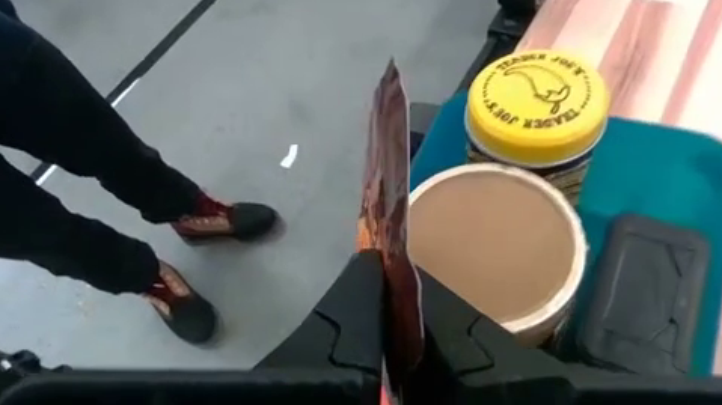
Between the blue tray at <700, 179> and the yellow-lidded jar at <537, 97>, the more distant from the lens is the blue tray.
Measured from the camera, the tan round tub at <496, 247> is 6 in away.
Taking depth into account, the tan round tub at <496, 247> and the blue tray at <700, 179> are 5 in apart.
Out of the surface at <146, 88> and the surface at <104, 273>, the one further from the camera is the surface at <146, 88>.
The z-distance from the camera to the surface at <403, 351> is 3 in.
